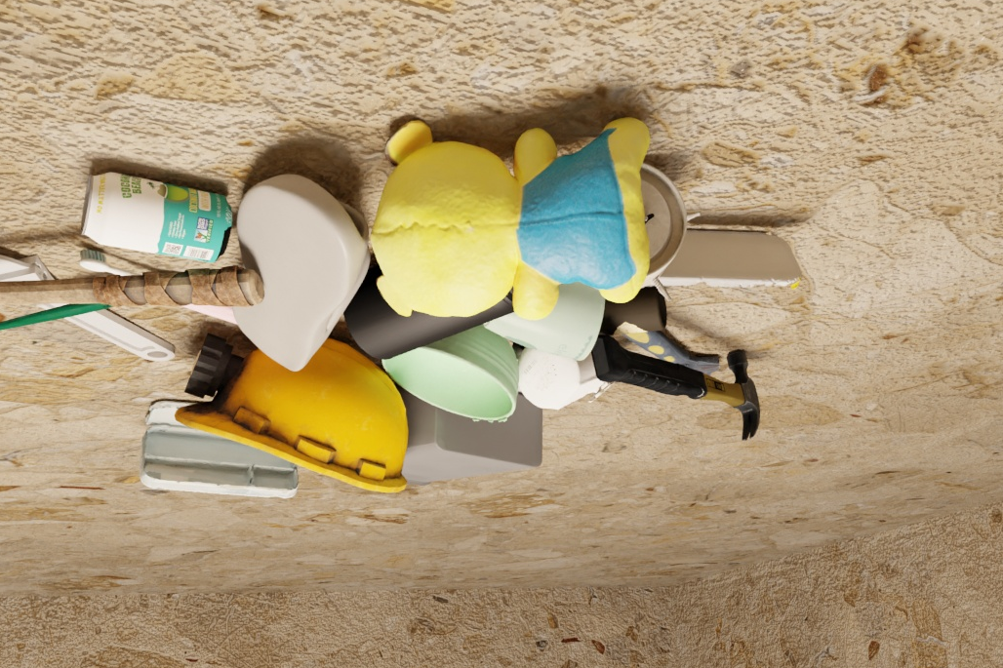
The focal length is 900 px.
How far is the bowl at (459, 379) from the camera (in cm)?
95.2
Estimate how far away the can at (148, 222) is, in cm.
68.7
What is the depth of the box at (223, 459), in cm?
117.7
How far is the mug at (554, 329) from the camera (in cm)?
88.7
